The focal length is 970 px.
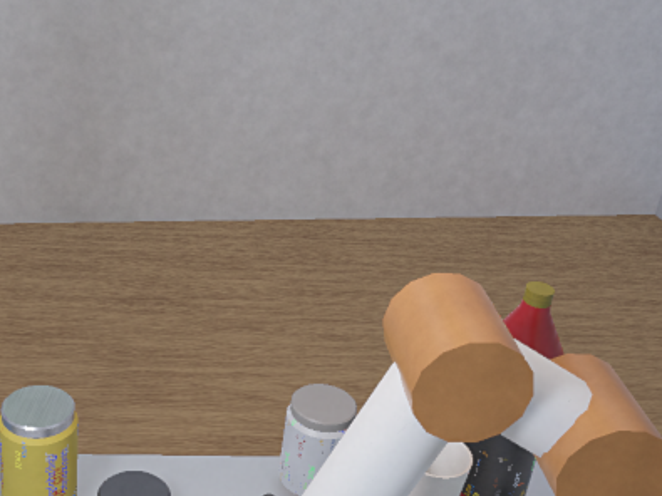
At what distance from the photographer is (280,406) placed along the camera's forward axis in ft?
9.28

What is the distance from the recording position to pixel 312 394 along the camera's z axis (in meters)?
1.18

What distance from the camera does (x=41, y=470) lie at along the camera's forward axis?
103.4 centimetres

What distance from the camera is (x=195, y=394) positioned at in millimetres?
2819

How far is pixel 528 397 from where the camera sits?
80.9 centimetres
